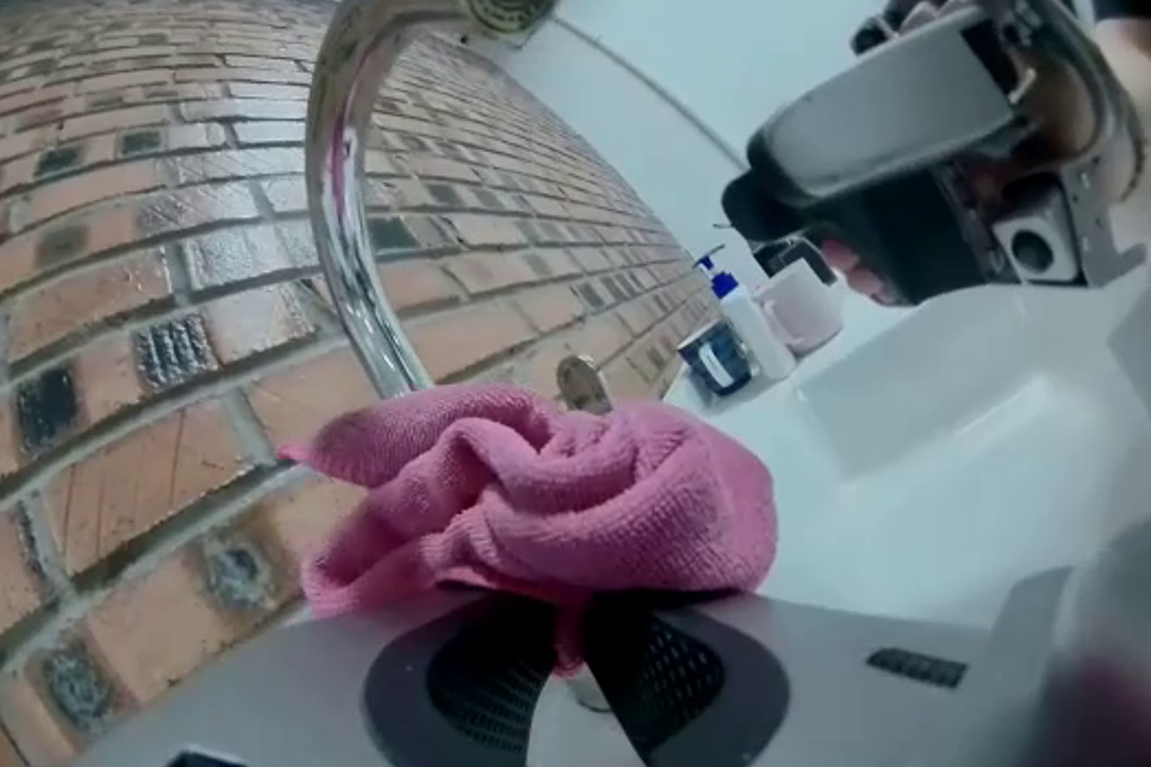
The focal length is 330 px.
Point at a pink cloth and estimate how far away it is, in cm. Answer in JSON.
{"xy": [501, 491], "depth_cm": 9.4}
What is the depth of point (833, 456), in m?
0.274
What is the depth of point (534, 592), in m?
0.088
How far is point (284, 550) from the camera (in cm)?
12.1
